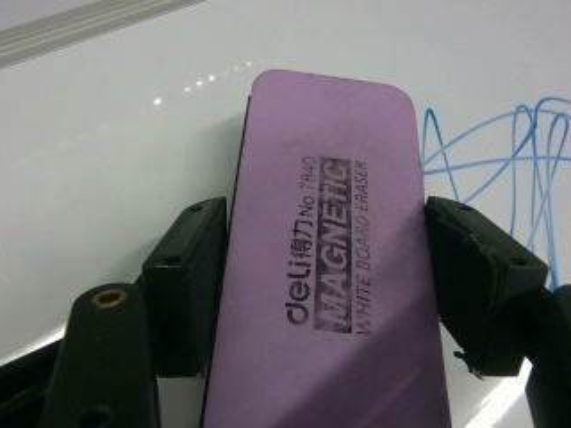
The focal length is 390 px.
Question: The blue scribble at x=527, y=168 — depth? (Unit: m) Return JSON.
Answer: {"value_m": 0.152}

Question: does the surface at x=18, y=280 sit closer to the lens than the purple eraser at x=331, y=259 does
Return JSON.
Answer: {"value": false}

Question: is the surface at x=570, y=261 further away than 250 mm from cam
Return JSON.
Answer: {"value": false}

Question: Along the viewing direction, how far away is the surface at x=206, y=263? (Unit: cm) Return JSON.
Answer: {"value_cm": 7.6}

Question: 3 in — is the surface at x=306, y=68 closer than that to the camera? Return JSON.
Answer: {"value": false}

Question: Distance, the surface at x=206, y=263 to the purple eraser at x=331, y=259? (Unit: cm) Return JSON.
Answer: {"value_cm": 2.6}

